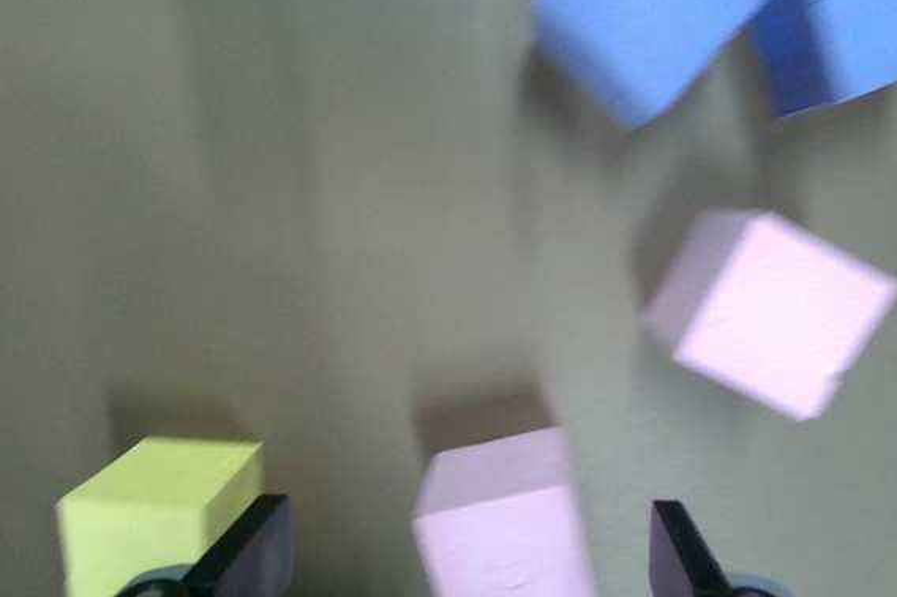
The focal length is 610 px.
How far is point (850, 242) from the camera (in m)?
0.283
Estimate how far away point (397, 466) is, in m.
0.306
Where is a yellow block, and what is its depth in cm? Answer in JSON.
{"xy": [166, 499], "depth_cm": 25.2}
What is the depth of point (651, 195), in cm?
27.9
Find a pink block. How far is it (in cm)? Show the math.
Position in the image: (763, 308)
Edge pixels: (675, 260), (856, 357)
Apparent size = √((856 - 675)² + (357 - 260)²) = 205 px
Physical size ≈ 8.3 cm
Distance = focal length · physical size / apparent size = 610 · 8.3 / 205 = 24.7 cm
